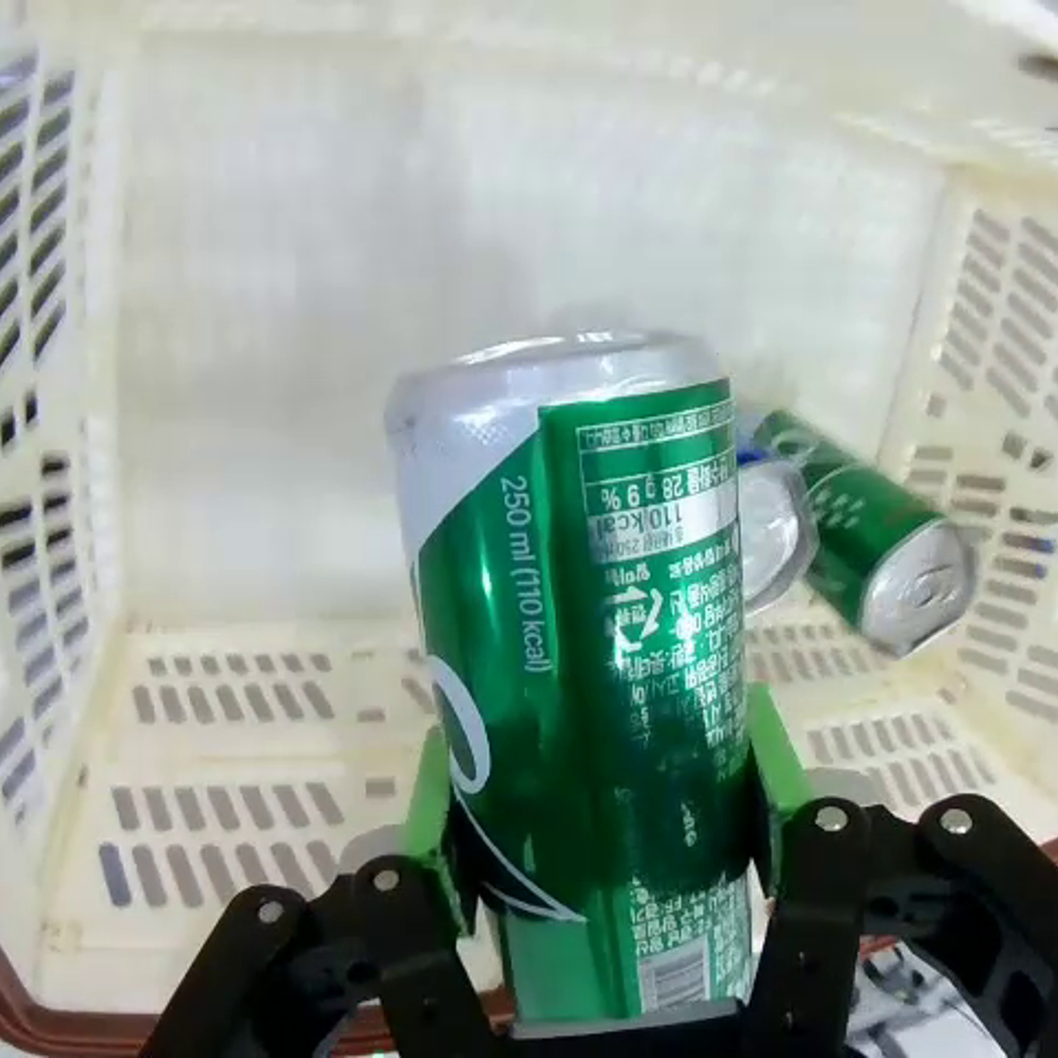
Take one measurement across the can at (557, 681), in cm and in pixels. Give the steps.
Real size ≈ 4.7 cm
Edge pixels: (438, 700), (741, 652)
Size in pixels = √((741 − 438)² + (700 − 652)²) = 307 px
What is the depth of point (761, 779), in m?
0.126
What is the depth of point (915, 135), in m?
0.282
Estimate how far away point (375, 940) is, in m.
0.098
